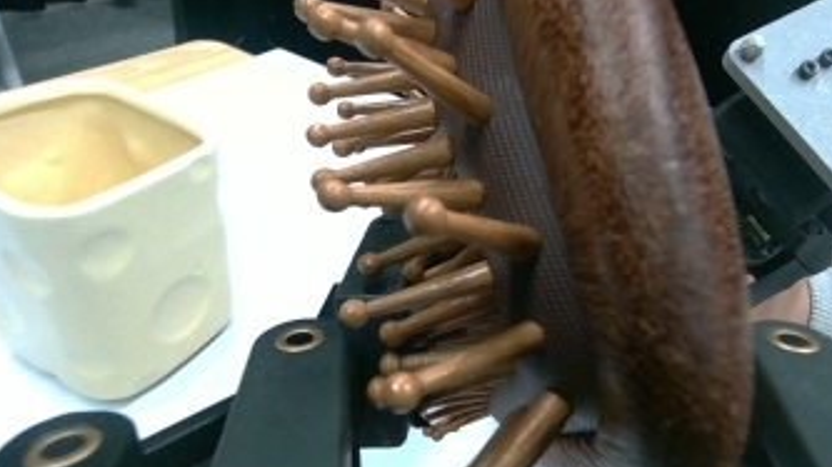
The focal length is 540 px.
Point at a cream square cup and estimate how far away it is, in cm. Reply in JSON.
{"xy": [88, 245], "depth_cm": 18.5}
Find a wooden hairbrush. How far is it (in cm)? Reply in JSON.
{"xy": [568, 323], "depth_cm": 6.9}
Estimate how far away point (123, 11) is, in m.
2.017
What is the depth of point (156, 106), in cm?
23.3
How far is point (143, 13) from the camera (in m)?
2.028
